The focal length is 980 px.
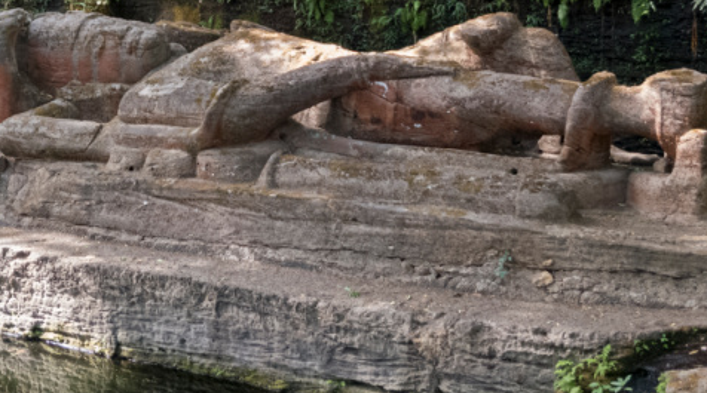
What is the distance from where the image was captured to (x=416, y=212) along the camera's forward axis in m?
5.29

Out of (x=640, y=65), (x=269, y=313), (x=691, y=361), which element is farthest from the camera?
(x=640, y=65)

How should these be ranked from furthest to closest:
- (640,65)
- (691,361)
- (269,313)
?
(640,65) → (269,313) → (691,361)

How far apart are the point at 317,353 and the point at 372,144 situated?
139 centimetres

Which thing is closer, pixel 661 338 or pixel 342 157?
pixel 661 338

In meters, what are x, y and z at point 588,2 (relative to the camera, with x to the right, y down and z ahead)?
(1.96, -1.62, 8.12)

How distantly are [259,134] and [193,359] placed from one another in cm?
141

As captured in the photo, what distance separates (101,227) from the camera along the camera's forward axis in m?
6.03

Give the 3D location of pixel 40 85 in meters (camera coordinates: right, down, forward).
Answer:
(-2.23, -0.79, 6.86)

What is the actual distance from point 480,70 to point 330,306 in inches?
67.0

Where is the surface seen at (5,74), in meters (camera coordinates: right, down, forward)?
(-2.37, -0.83, 6.54)

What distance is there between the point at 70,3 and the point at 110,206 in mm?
4330

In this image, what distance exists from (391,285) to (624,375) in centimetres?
133

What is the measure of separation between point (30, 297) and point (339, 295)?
6.45ft

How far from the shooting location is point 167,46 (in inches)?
264

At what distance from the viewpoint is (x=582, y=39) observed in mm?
8189

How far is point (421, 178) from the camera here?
5.43 metres

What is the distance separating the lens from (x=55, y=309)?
5713 mm

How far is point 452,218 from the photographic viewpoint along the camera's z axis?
17.1 ft

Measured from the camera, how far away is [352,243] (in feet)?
17.7

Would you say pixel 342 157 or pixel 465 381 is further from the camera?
pixel 342 157

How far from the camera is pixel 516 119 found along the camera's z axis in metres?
5.49
